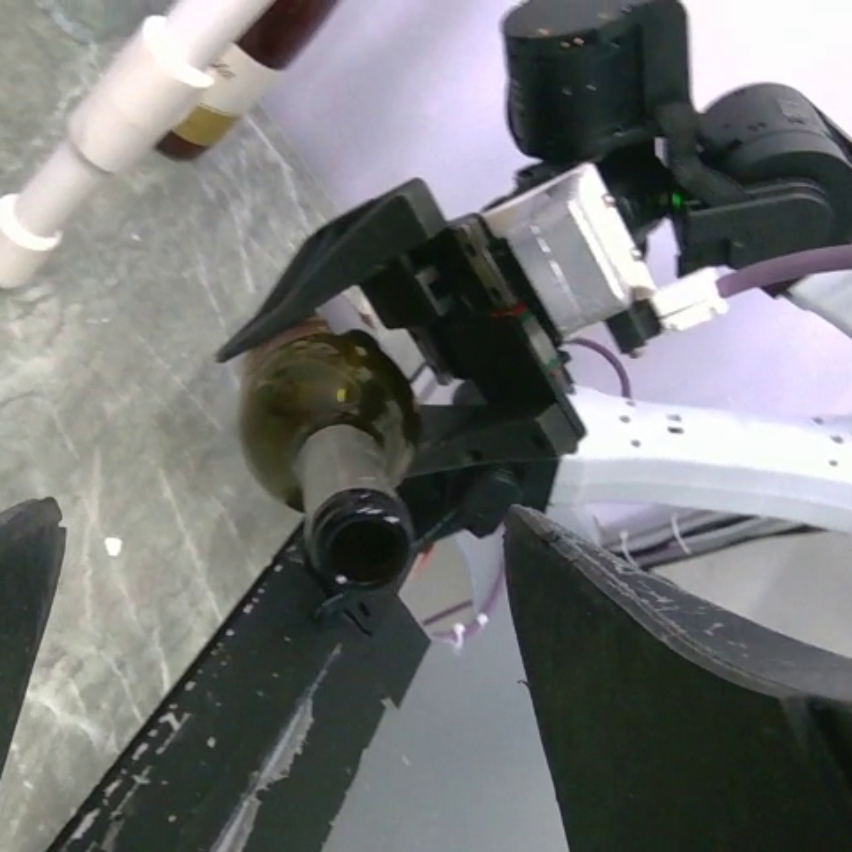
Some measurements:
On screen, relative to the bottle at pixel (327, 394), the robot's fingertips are lower.
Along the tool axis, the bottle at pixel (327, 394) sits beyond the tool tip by 4.3in.
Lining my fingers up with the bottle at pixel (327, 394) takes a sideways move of 0.4in right.
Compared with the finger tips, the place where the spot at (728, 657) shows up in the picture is lower.
